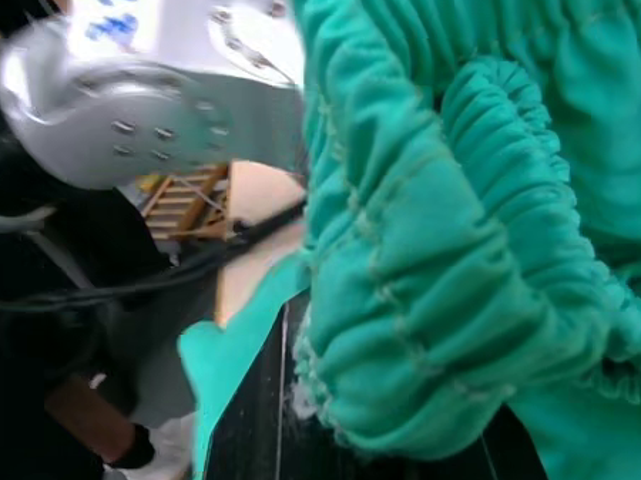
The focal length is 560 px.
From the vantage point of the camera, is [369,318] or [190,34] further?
[190,34]

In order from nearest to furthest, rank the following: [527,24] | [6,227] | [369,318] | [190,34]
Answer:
[369,318] → [527,24] → [190,34] → [6,227]

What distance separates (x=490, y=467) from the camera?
0.06 m

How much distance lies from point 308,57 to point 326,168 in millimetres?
14

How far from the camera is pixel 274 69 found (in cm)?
16.0

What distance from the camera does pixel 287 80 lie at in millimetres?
159

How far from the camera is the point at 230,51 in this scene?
0.531ft

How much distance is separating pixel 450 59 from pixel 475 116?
0.039ft

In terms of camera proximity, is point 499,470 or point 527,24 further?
point 527,24

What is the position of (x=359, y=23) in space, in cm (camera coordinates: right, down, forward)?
(0.4, -2.5, 6.3)

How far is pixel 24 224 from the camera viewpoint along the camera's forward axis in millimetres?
228

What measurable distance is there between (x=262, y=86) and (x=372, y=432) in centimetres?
12.2

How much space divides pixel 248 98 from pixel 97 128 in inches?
2.02

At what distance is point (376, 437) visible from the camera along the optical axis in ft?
0.20

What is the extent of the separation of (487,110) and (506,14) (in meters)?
0.02

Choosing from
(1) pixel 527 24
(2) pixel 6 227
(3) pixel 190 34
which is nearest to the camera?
(1) pixel 527 24

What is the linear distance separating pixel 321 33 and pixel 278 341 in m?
0.04

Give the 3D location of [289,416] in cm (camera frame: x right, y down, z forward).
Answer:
(-0.3, 2.0, 6.2)

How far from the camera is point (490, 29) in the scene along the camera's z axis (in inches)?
3.33

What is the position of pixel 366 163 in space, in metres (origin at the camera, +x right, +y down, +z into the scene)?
(0.005, -0.008, 0.061)

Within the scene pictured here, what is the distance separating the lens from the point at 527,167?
7.3 cm

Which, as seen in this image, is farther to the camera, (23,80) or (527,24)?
(23,80)

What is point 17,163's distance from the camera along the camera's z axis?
196 mm
